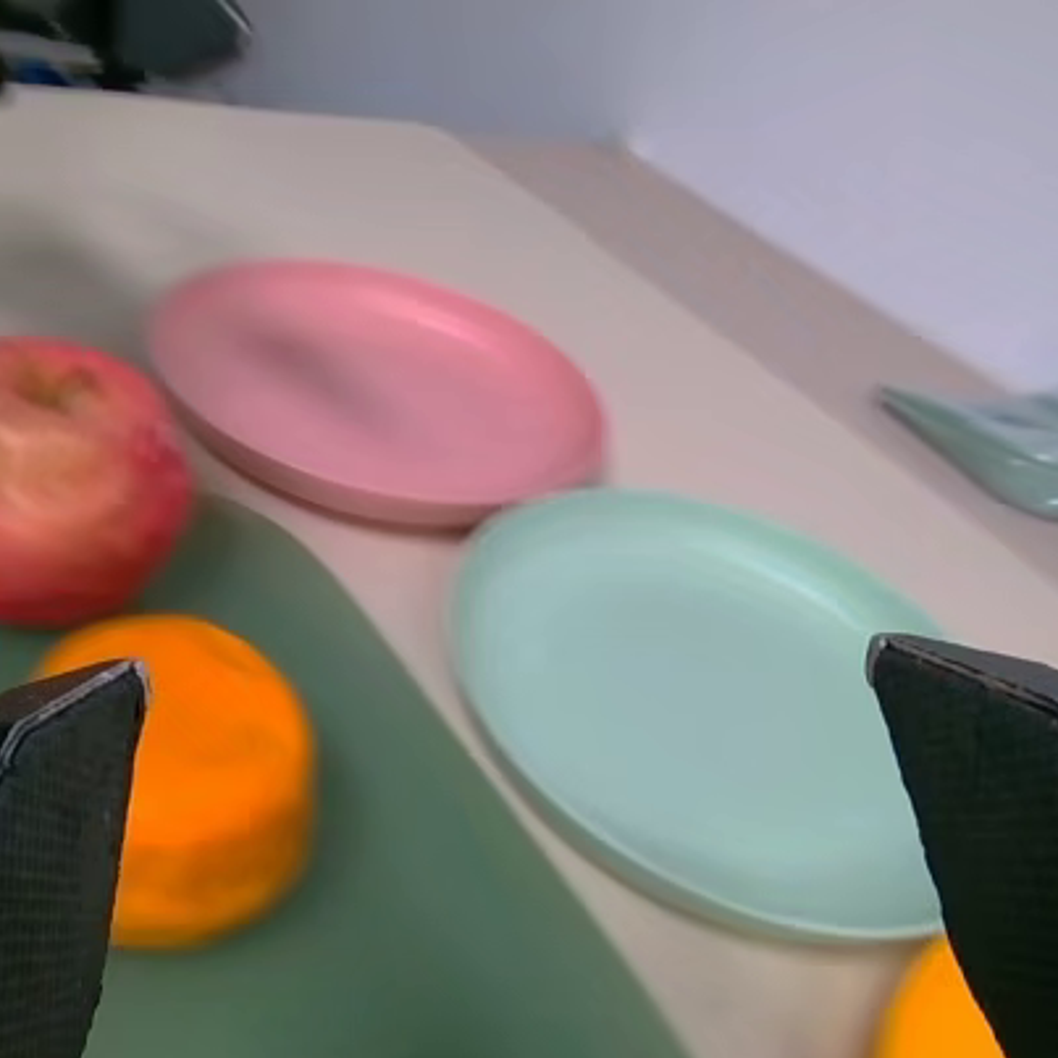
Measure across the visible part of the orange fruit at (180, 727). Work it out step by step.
Actual span ≈ 7.4 cm
Edges: (147, 614), (238, 924)
Span in the image = √((238 - 147)² + (924 - 614)²) = 323 px
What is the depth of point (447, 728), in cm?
31.4
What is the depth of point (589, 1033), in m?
0.250
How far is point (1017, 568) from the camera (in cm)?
49.2
